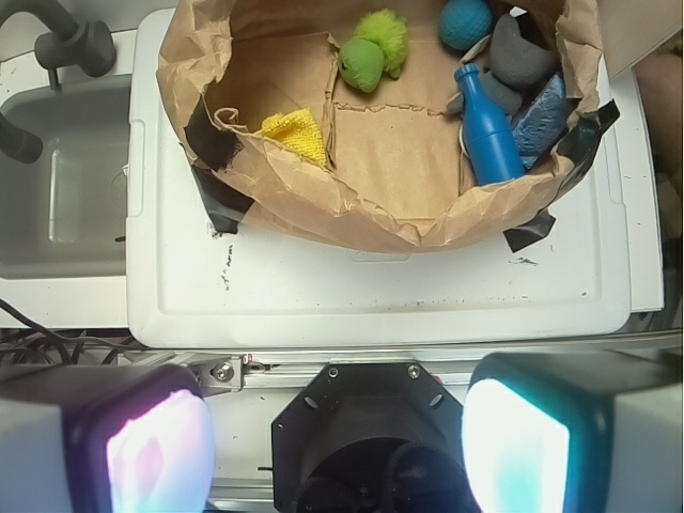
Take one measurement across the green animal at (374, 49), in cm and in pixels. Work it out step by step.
Actual size ≈ 4.3 cm
Endpoints: (354, 35), (400, 69)
Apparent size = √((400 − 354)² + (69 − 35)²) = 57 px
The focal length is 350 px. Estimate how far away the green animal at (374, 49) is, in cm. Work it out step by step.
Depth = focal length × actual size / apparent size = 350 × 4.3 / 57 = 26.4 cm
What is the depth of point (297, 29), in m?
0.29
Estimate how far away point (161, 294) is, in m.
0.28
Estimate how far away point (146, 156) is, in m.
0.28
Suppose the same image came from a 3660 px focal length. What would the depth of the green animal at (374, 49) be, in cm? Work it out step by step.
Depth = focal length × actual size / apparent size = 3660 × 4.3 / 57 = 276.1 cm
